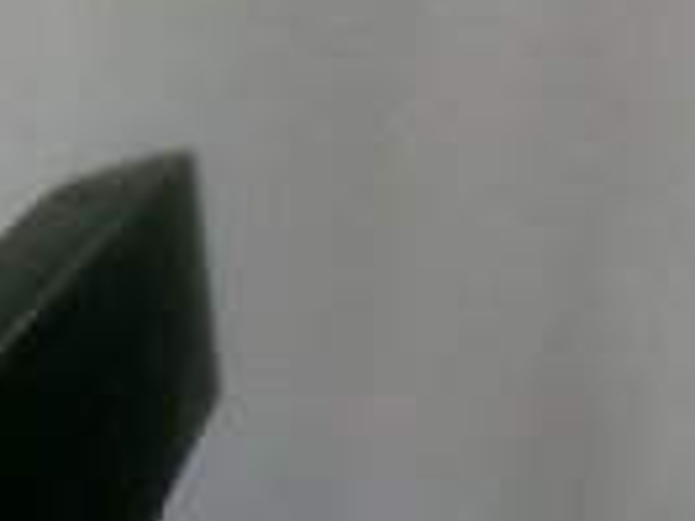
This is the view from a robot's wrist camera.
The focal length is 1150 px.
How far are pixel (255, 7) and pixel (544, 186) from each other (centimeters)? 7.4 cm
How far are pixel (523, 23) and pixel (508, 128) from each other (centimeters)? 2.3 cm
How far are pixel (602, 192) and pixel (350, 334) from each other (centimeters)? 6.4 cm
Is pixel (544, 186) less than 16 cm away from where the picture was taken? No
